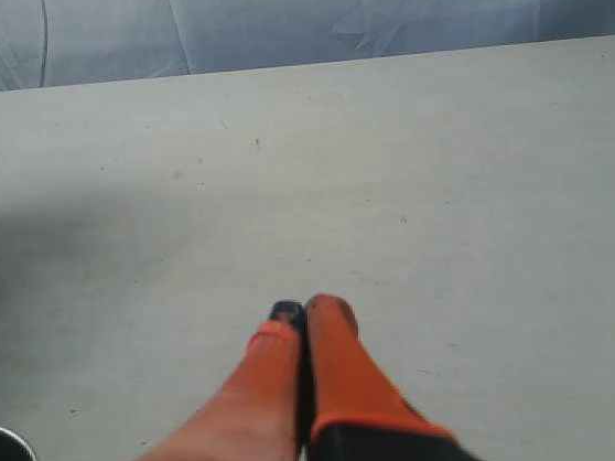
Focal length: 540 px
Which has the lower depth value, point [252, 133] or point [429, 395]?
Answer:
point [429, 395]
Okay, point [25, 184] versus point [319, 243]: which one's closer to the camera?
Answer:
point [319, 243]
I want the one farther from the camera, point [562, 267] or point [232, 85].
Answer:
point [232, 85]
